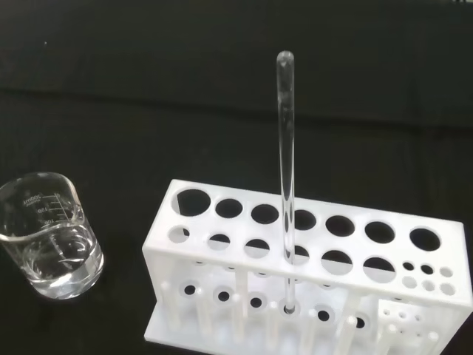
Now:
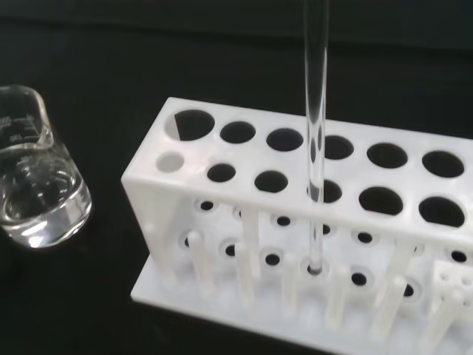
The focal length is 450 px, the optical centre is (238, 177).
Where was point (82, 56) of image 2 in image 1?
[82, 124]
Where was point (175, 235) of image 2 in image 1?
[177, 286]
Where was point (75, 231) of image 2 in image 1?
[92, 283]
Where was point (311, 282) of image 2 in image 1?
[287, 319]
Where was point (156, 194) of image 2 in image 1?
[167, 258]
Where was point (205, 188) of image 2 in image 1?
[208, 254]
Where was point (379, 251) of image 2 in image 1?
[338, 292]
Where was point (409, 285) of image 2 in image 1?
[360, 320]
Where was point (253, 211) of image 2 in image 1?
[244, 271]
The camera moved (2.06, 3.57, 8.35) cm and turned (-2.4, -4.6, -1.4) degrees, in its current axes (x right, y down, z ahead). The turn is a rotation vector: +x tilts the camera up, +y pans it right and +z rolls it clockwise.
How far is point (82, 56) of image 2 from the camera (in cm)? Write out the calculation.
Match in image 1: (82, 124)
Lens distortion: small
Corrected for the turn = (82, 124) rotated by (2.4, 4.6, 1.4) degrees = (122, 103)
Shift in y = 103 - 56 = 47 px
Pixels from centre = 103 - 177 = -74 px
Depth = (focal length * move down - pixels from centre * move ahead) / shift = (450 * 3.57 - (-74) * 8.35) / 47 = (1606.5 - (-617.9)) / 47 = 2224.4 / 47 = 47.3 cm
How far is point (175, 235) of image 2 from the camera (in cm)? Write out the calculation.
Match in image 1: (177, 286)
Lens distortion: small
Corrected for the turn = (177, 286) rotated by (2.4, 4.6, 1.4) degrees = (211, 264)
Shift in x = 211 - 175 = 36 px
Pixels from centre = 211 - 238 = -27 px
Depth = (focal length * move right - pixels from centre * move ahead) / shift = (450 * 2.06 - (-27) * 8.35) / 36 = (927 - (-225.45)) / 36 = 1152.45 / 36 = 32.0 cm
